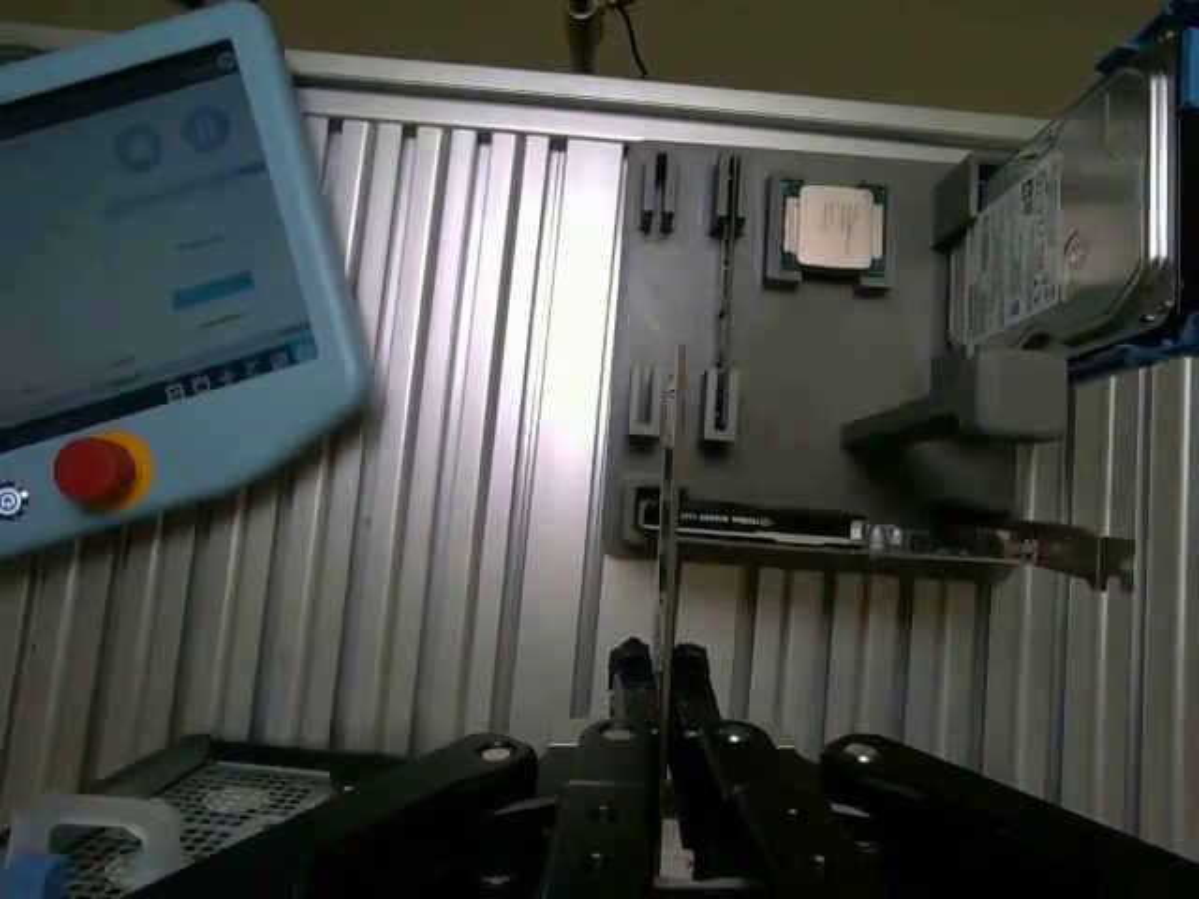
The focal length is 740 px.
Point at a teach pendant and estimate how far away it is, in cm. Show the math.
Pixel: (152, 280)
Edges: (73, 48), (196, 500)
Apparent span = √((196 - 73)² + (500 - 48)²) = 468 px
Physical span ≈ 22.8 cm
Depth = focal length × physical span / apparent span = 740 × 22.8 / 468 = 36.1 cm
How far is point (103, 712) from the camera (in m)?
0.358
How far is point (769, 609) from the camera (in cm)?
37.1
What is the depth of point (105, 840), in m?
0.251
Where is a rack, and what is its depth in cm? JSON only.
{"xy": [806, 373], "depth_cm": 37.1}
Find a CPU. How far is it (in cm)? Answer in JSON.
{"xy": [836, 227], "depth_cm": 36.5}
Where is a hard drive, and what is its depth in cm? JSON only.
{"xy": [1068, 208], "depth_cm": 27.5}
